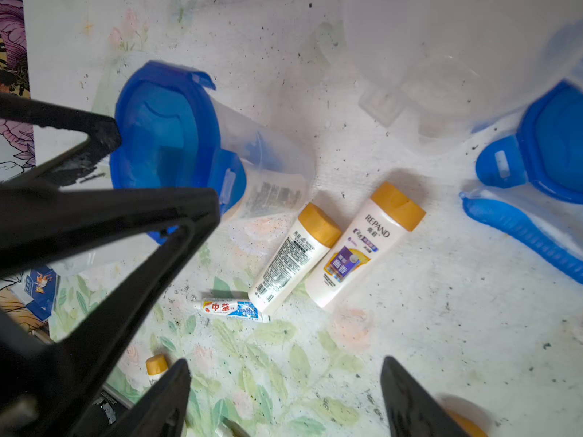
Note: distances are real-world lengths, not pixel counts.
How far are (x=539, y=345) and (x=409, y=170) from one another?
160mm

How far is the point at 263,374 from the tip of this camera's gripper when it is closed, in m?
0.249

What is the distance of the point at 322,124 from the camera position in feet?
0.800

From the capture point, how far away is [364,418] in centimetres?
25.4

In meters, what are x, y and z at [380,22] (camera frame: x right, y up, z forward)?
(0.075, 0.155, 0.217)

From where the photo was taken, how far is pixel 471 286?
0.677ft

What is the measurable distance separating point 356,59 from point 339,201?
4.67 inches

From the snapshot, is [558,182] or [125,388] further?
[125,388]

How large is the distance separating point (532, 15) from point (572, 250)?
0.152 m

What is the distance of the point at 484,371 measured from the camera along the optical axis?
0.208m

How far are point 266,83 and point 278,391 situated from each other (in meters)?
0.335

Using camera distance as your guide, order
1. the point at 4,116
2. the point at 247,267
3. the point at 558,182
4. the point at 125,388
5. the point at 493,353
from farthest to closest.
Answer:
the point at 125,388, the point at 247,267, the point at 493,353, the point at 558,182, the point at 4,116

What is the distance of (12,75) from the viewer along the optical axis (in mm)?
485

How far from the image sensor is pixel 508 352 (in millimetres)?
200

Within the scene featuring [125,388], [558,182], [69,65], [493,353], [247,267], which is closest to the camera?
[558,182]

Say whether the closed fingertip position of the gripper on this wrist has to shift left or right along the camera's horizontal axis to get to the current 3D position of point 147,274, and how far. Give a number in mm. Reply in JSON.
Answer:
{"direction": "left", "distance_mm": 47}

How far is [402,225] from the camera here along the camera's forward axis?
0.662 feet

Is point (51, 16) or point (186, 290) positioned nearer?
point (186, 290)

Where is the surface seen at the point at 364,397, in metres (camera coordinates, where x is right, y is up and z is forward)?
(0.076, -0.175, 0.252)

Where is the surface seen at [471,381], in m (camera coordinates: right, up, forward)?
(0.156, -0.132, 0.212)

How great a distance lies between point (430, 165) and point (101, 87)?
0.467 metres

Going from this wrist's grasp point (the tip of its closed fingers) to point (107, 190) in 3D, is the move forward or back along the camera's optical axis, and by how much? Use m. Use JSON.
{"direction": "back", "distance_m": 0.026}

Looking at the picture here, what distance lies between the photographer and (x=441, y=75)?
0.203 m

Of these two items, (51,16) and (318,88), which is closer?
(318,88)

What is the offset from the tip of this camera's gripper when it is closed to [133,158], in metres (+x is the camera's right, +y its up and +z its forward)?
(-0.089, 0.086, 0.046)

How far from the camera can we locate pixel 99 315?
7.6cm

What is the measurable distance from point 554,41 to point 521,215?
110 millimetres
